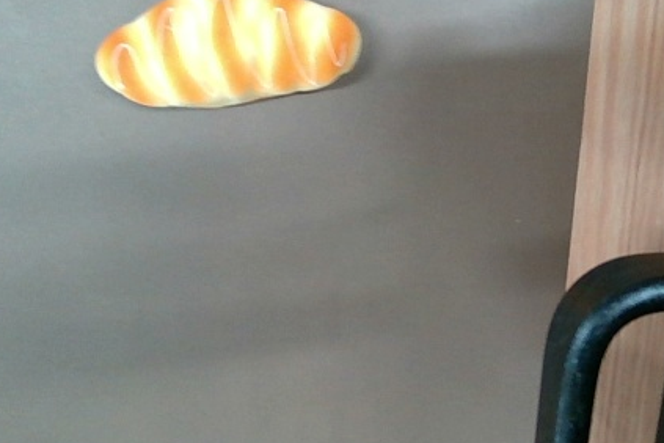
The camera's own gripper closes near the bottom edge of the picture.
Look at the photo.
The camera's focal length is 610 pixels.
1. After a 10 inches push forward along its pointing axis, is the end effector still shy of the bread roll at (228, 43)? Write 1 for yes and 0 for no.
0
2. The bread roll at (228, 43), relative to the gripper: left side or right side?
Left.
